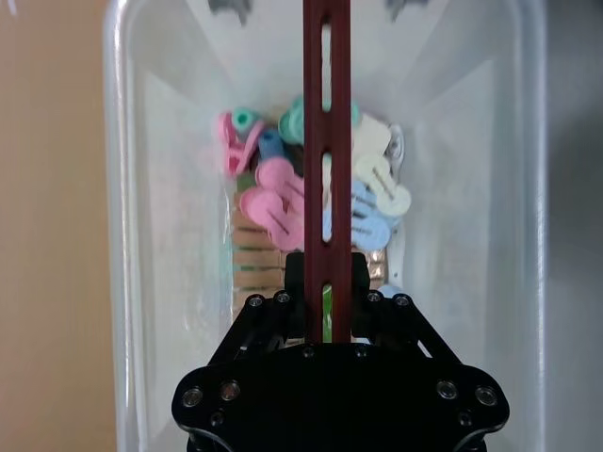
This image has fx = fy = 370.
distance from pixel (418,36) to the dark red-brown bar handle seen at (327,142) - 12cm
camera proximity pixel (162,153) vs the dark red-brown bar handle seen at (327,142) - The dark red-brown bar handle seen at (327,142)
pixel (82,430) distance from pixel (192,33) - 39cm
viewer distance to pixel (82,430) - 37cm
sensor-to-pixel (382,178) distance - 29cm
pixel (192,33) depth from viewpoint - 20cm
